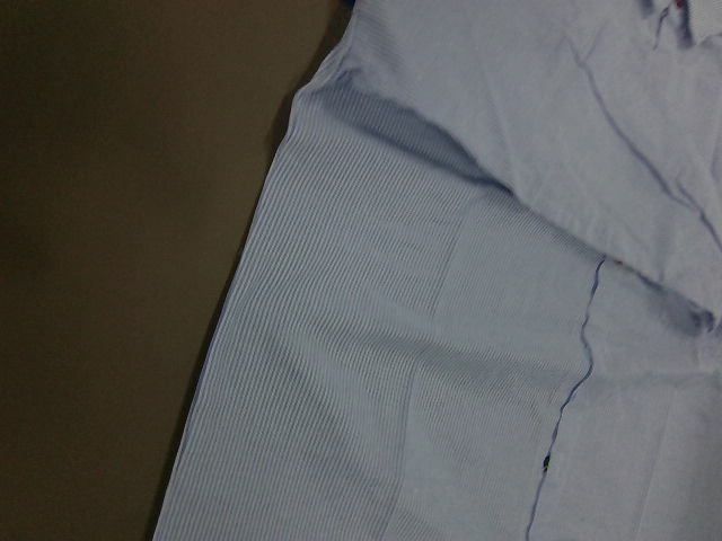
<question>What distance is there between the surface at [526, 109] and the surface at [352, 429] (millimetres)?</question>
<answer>242 mm.</answer>
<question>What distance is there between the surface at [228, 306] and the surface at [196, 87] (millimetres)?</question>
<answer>113 mm.</answer>
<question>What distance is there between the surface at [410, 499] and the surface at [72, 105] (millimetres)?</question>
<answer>290 mm.</answer>
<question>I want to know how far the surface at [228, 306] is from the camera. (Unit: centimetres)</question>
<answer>27.7 cm.</answer>
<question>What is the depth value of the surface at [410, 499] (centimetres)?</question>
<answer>33.3 cm.</answer>
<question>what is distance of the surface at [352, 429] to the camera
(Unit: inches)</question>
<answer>12.3 in.</answer>
